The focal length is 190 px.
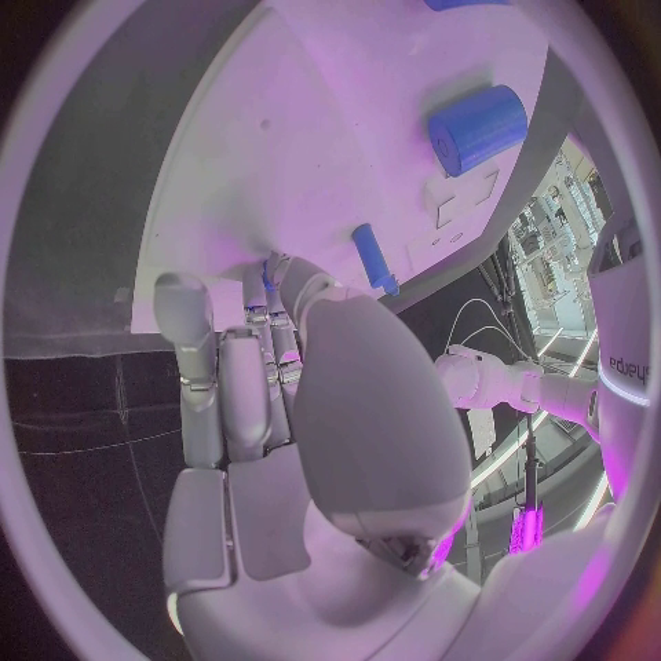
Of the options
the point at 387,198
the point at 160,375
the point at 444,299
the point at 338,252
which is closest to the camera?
the point at 387,198

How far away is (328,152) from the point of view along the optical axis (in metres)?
0.082

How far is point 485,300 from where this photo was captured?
0.601 m

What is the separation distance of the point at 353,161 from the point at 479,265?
2.696ft

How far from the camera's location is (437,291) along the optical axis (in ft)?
2.221

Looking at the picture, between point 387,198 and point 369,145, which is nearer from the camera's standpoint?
point 369,145

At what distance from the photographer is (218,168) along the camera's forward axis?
6.5cm

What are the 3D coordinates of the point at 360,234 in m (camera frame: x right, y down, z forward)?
(0.027, -0.057, 0.131)

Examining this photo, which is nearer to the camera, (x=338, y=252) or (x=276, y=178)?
(x=276, y=178)

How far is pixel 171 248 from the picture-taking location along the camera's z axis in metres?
0.085

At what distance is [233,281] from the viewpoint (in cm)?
14.4

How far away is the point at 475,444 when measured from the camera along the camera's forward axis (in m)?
0.856

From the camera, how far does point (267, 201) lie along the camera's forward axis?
0.096 metres

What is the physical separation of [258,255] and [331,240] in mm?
62

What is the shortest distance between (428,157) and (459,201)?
5.2 cm

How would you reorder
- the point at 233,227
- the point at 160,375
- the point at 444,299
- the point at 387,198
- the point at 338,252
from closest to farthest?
the point at 233,227 → the point at 387,198 → the point at 338,252 → the point at 160,375 → the point at 444,299

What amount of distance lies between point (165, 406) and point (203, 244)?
0.695 metres

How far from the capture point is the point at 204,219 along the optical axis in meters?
0.084

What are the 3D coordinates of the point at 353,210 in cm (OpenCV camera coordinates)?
(2.2, -7.3, 12.8)

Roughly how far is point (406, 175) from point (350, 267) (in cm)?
10.9

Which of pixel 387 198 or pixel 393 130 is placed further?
pixel 387 198

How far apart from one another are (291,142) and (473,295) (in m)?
0.843

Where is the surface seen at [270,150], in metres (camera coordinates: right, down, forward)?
(-0.026, -0.068, 0.070)
